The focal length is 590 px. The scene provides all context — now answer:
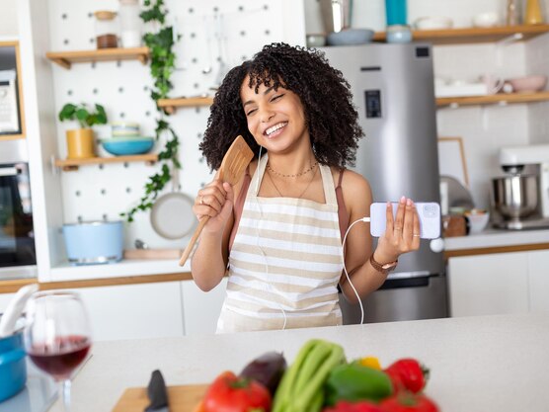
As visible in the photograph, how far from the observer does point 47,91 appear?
2.90m

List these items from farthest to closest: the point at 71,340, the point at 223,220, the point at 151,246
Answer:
1. the point at 151,246
2. the point at 223,220
3. the point at 71,340

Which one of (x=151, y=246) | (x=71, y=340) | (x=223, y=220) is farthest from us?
(x=151, y=246)

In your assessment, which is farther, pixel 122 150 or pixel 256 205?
pixel 122 150

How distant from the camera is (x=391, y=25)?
321 centimetres

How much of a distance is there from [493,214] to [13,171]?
2.57 meters

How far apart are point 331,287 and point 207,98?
1514 millimetres

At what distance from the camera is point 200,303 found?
2.66 m

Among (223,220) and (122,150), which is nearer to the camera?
(223,220)

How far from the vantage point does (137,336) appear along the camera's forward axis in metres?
2.64

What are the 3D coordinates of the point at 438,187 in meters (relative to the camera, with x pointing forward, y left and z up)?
(2.82, -0.78, 0.09)

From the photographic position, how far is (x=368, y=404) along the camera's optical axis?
1.93 feet

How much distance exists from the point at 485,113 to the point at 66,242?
2.43 metres

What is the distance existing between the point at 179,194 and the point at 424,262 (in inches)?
49.7

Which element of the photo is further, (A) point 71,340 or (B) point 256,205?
(B) point 256,205

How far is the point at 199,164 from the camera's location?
10.2 feet

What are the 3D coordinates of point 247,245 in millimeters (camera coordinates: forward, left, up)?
(1608, 74, -107)

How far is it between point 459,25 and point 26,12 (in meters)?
2.35

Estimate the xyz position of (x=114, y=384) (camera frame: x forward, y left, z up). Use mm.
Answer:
(1049, 286, -318)

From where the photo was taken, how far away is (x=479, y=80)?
3407 mm

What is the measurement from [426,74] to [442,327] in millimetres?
1780

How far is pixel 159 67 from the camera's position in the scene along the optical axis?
2983 mm

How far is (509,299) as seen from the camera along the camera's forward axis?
2.87 metres
